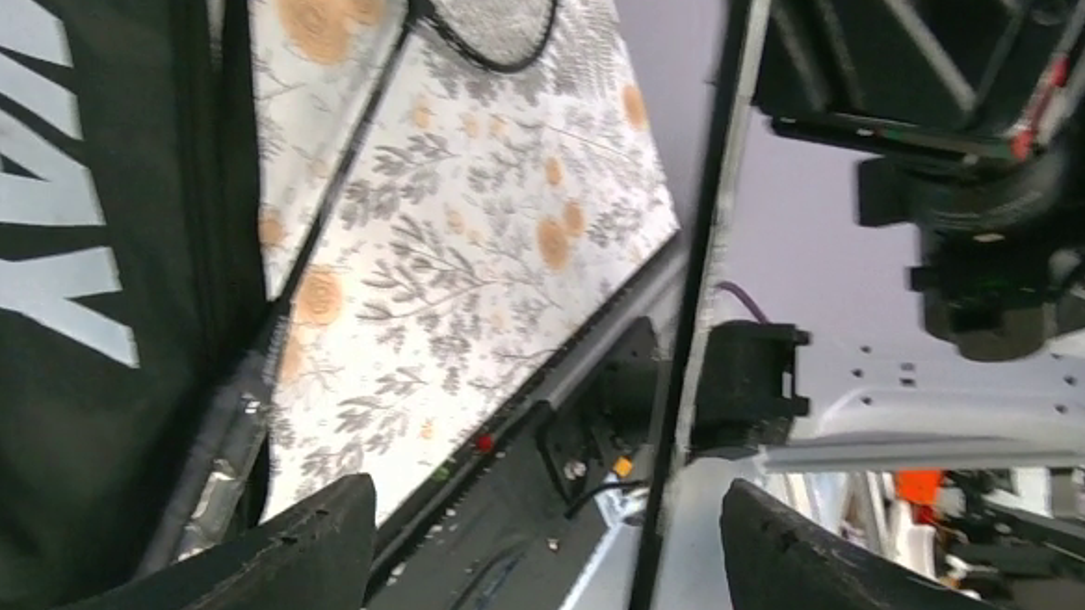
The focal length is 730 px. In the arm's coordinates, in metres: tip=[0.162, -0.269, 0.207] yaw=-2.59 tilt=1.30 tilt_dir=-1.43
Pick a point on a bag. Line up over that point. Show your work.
Bag: pixel (110, 279)
Where the gripper would land: (113, 514)
Gap right in the picture ≈ -0.011 m
Gap up in the picture ≈ 0.084 m
Picture right, in the arm's axes = (cos(yaw), sin(yaw)) = (cos(-2.59), sin(-2.59)) = (-0.852, -0.524)
Picture up, in the arm's axes = (-sin(yaw), cos(yaw)) = (0.524, -0.852)
Move = gap right × picture right + gap up × picture up = -0.011 × (-0.852, -0.524) + 0.084 × (0.524, -0.852) = (0.053, -0.066) m
Target = tip + move = (0.162, -0.269) + (0.053, -0.066) = (0.215, -0.335) m
Length of the move = √(0.053² + (-0.066)²) = 0.085 m
Lined up to begin with (within 0.02 m)? 0.085 ≥ 0.02, so no
